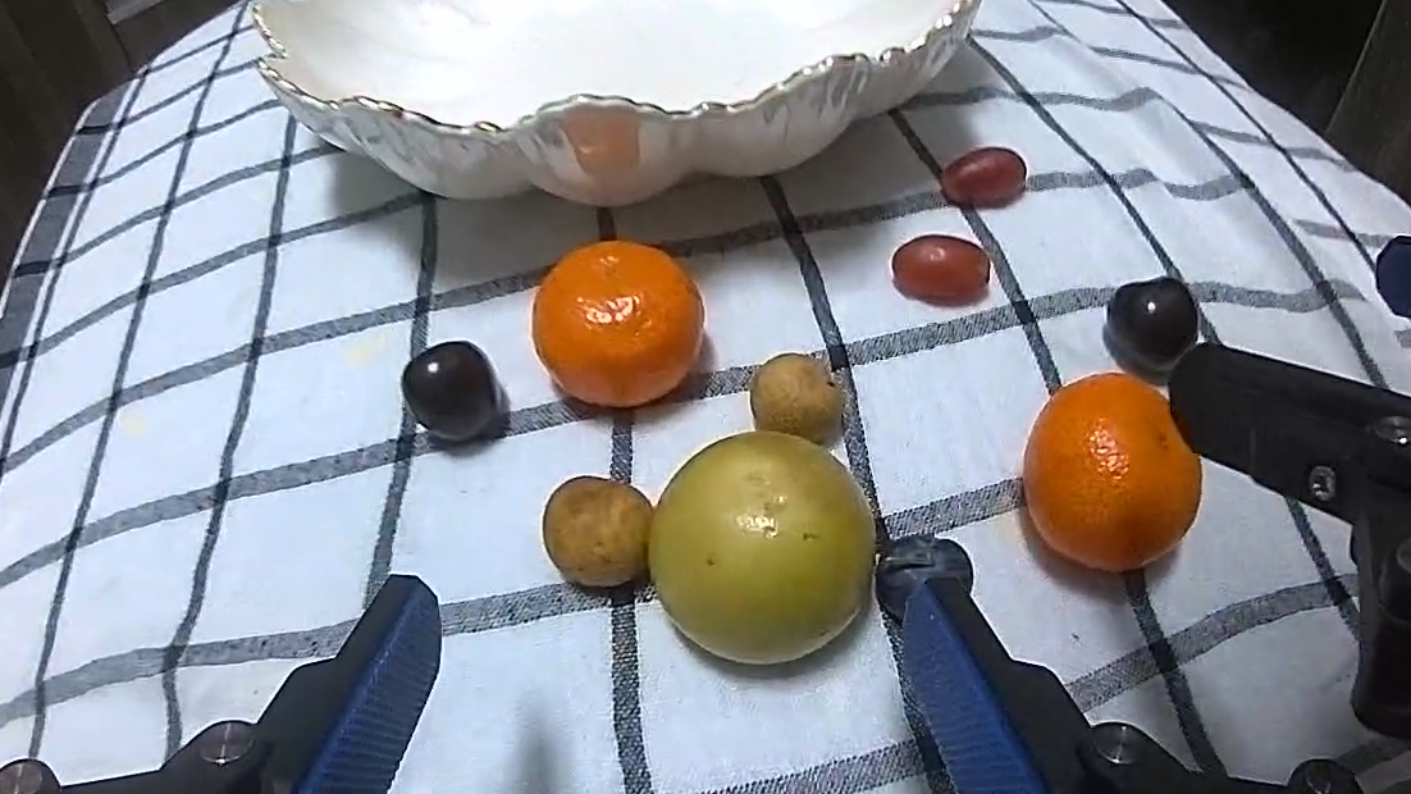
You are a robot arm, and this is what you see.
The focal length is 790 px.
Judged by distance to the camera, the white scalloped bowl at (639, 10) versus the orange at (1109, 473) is farther.
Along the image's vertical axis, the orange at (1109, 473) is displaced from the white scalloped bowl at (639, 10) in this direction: down.
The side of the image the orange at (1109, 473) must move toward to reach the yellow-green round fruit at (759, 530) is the left.
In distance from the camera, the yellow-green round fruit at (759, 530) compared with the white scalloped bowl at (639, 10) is closer.
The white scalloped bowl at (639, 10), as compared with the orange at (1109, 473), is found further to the left in the image.
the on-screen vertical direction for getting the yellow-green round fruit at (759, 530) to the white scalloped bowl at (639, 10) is up
